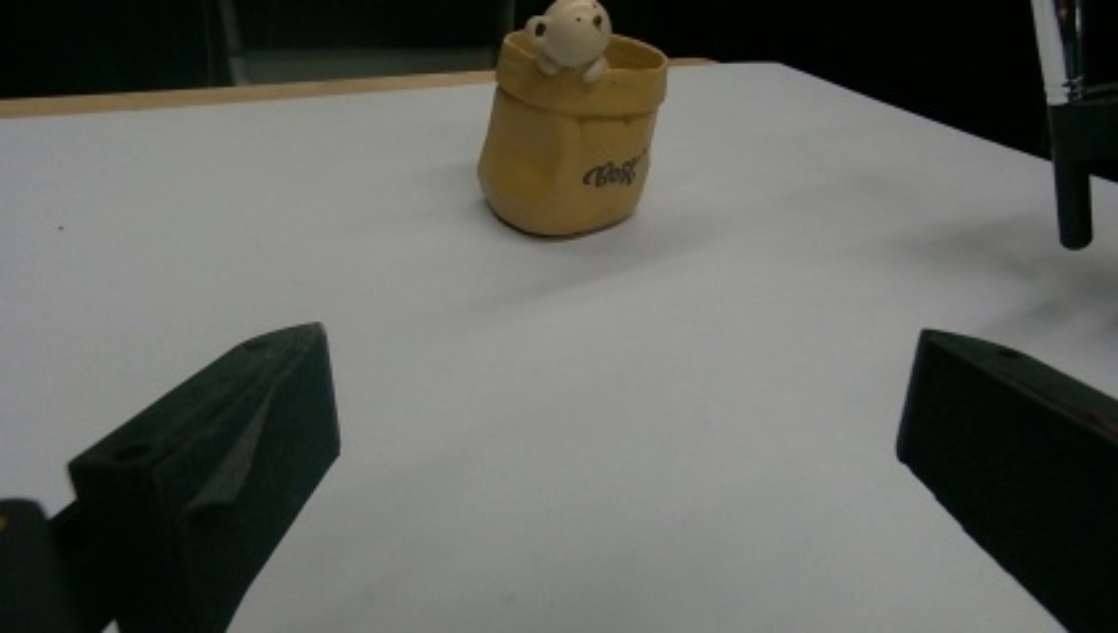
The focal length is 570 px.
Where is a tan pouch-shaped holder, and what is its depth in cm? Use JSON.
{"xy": [568, 138], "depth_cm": 24.2}
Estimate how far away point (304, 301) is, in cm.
21.5
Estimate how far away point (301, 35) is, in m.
1.502
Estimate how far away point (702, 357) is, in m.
0.217
